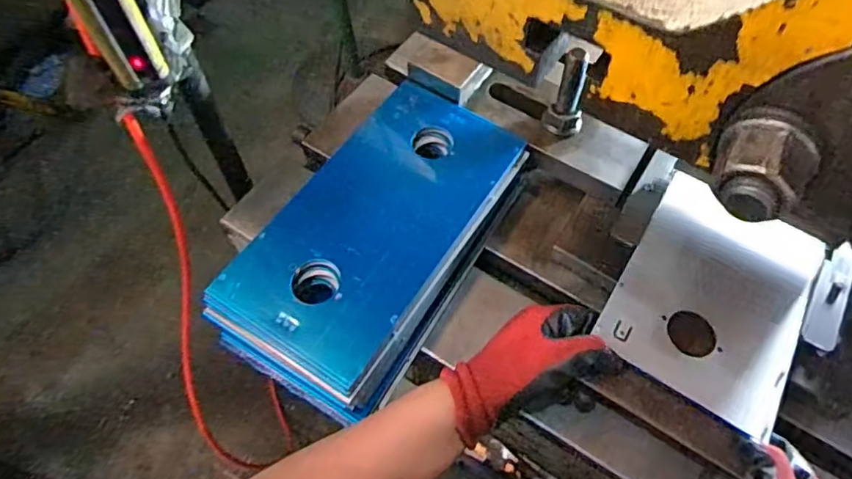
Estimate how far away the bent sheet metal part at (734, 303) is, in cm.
51.0
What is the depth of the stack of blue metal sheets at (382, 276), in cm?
53.4
